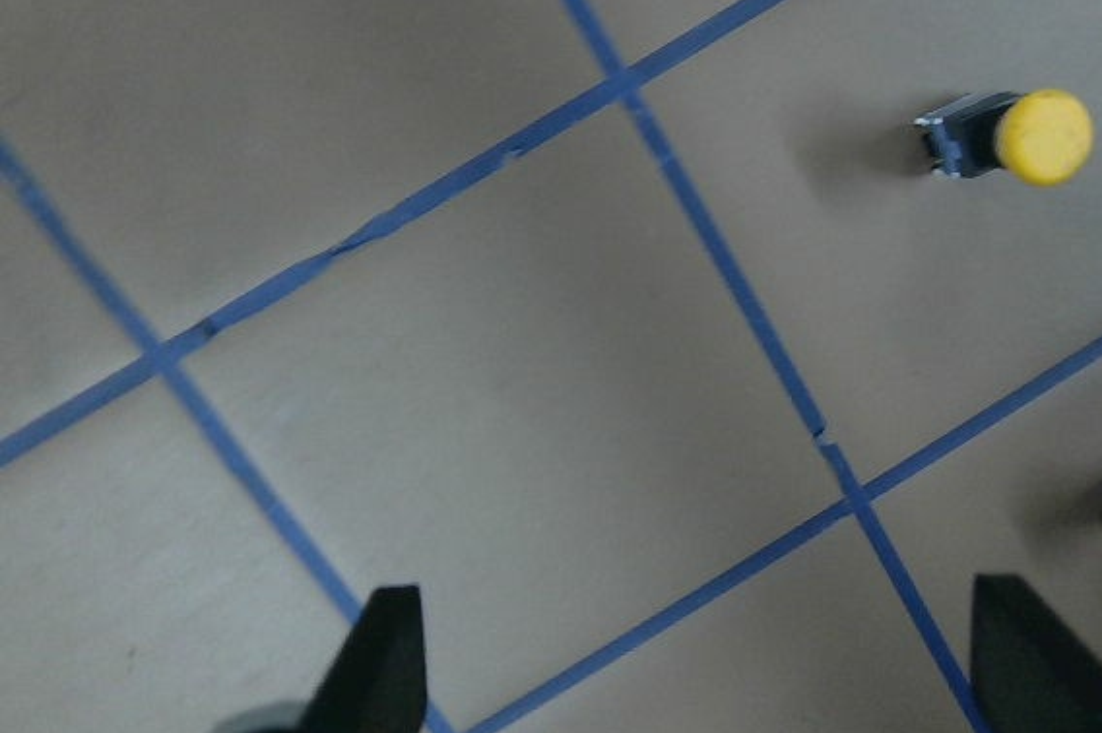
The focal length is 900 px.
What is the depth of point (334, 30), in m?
0.41
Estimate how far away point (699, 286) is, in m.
0.46
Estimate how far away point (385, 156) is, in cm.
42.1
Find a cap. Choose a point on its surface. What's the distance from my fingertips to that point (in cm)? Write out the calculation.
Where the fingertips would meet: pixel (691, 602), depth ≈ 16.0 cm
Cap: pixel (1044, 134), depth ≈ 39.6 cm
Forward = object depth - fingertip depth = 39.6 - 16.0 = 23.6 cm
Right of the fingertips ≈ 17.3 cm
Down from the fingertips ≈ -12.1 cm
Straight-line distance = √(forward² + right² + down²) = √(23.6² + 17.3² + (-12.1)²) = 31.7 cm
